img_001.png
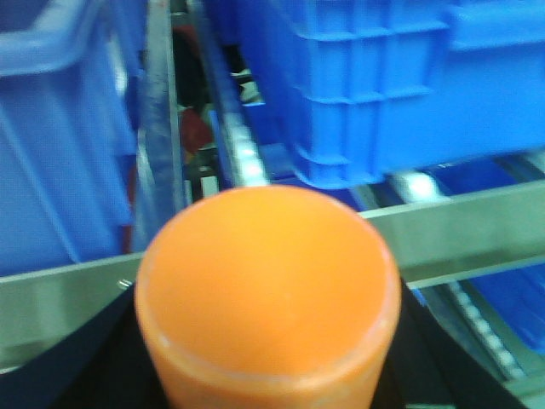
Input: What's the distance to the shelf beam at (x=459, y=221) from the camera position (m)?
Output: 0.336 m
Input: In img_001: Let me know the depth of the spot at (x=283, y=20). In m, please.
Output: 0.348 m
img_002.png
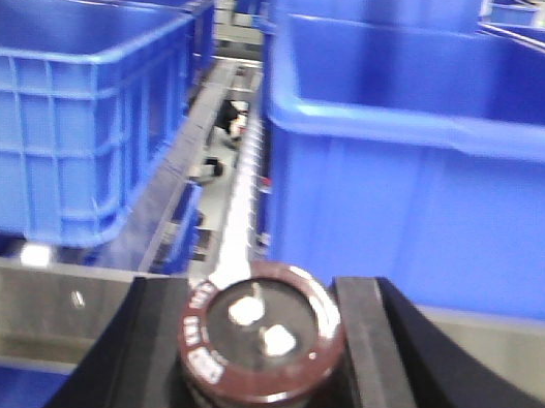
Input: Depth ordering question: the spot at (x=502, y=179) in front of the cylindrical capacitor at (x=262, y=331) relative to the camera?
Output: Nope
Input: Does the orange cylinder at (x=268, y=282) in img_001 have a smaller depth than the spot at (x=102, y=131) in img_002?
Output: Yep
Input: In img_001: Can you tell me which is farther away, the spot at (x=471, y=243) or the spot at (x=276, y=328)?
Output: The spot at (x=471, y=243)
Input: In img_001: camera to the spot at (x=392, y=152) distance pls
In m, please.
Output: 0.364 m
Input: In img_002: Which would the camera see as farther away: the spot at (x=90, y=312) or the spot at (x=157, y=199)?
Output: The spot at (x=157, y=199)
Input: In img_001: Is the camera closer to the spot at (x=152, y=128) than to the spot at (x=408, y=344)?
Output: Nope
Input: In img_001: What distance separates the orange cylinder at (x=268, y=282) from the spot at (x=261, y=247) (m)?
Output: 0.008 m
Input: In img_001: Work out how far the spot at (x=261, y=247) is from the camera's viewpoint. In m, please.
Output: 0.082 m
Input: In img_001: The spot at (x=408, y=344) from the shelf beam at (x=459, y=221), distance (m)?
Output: 0.284 m
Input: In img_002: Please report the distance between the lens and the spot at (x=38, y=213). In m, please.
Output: 0.435 m
